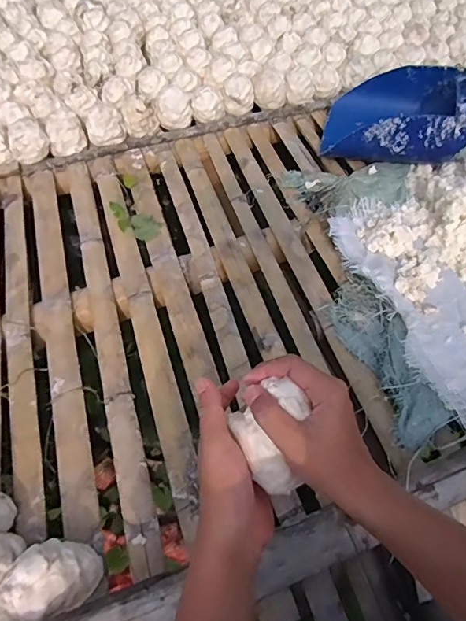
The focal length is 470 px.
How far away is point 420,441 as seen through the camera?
659 millimetres

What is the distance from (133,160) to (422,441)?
2.792 ft

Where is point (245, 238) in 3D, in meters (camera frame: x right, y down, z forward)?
(0.028, -0.151, 0.960)

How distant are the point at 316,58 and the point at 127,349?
0.900 metres

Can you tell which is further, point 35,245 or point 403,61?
point 403,61

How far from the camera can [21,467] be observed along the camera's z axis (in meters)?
0.703

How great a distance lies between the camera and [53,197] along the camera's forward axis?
104.6cm

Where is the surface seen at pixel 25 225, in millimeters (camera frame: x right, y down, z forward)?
(-419, -177, 991)

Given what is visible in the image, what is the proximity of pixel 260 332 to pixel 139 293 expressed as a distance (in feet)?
0.777

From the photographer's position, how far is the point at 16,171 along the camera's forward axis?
3.548 ft

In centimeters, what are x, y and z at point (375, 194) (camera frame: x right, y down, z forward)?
(29.7, -24.4, 95.1)

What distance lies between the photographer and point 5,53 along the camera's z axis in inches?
47.33

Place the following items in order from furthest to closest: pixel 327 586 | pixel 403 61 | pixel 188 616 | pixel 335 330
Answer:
pixel 403 61
pixel 335 330
pixel 327 586
pixel 188 616

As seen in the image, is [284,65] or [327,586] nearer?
[327,586]

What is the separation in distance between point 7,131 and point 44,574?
88.7 centimetres

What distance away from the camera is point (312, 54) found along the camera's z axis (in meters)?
1.188

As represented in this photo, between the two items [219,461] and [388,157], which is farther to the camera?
[388,157]

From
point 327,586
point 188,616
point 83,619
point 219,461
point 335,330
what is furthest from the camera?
point 335,330

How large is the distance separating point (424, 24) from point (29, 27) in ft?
3.562

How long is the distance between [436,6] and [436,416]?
50.84 inches

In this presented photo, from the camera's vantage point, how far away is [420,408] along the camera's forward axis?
67.8cm

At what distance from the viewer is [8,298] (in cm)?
88.5

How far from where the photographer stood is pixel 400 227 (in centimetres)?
89.0
